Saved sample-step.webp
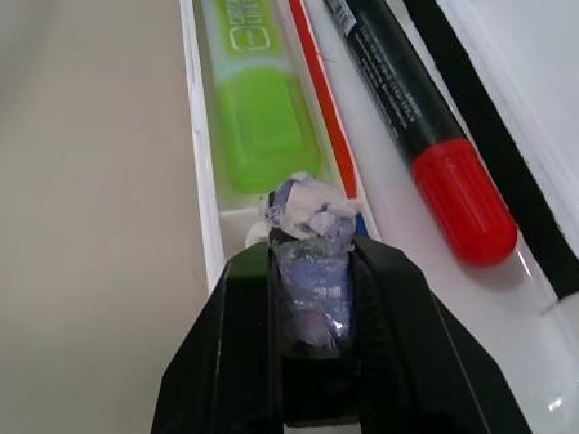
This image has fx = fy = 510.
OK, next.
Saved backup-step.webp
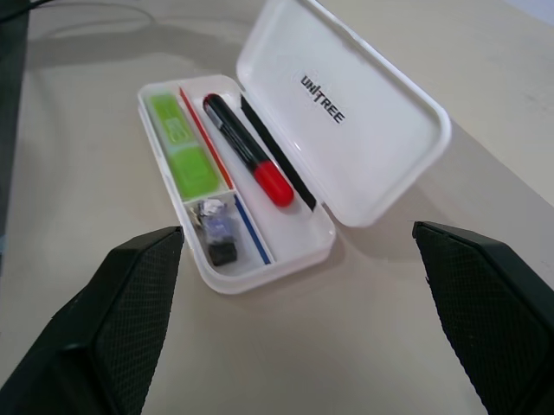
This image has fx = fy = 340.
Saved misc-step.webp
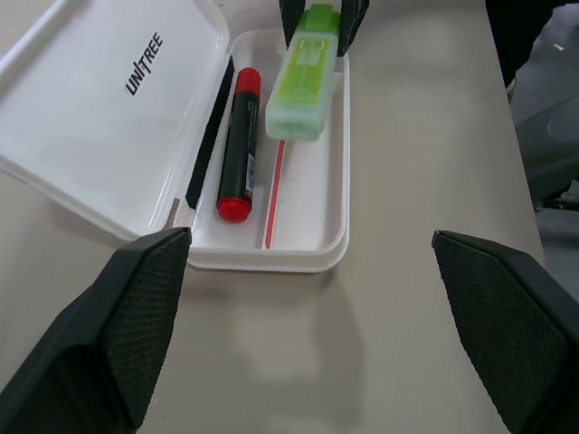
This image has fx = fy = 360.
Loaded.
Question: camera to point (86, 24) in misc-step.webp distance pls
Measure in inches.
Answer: 6.6 inches

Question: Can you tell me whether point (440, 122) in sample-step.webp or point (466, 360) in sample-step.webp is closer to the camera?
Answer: point (466, 360) in sample-step.webp

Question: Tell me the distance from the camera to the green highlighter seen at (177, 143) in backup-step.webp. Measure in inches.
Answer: 10.3 inches

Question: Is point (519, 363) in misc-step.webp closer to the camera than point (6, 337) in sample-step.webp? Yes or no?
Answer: yes

